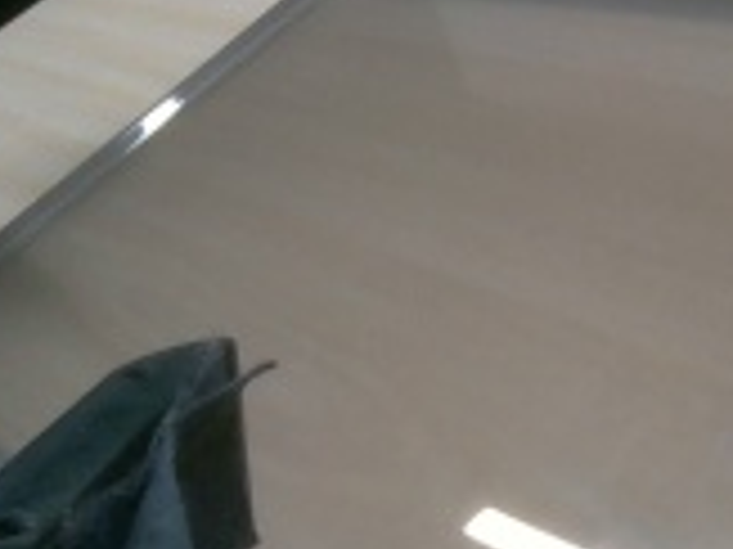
Input: what is distance of the surface at column 47, row 299 to the camera
A. 32.2 cm
B. 9.1 cm
C. 60.5 cm
D. 17.1 cm
Output: A.
Input: which of the surface at column 690, row 195 and the surface at column 150, row 398 does the camera see from farther away
A. the surface at column 690, row 195
B. the surface at column 150, row 398
Output: A.
Input: depth of the surface at column 379, row 546
A. 13.5 cm
B. 19.6 cm
C. 9.3 cm
Output: B.
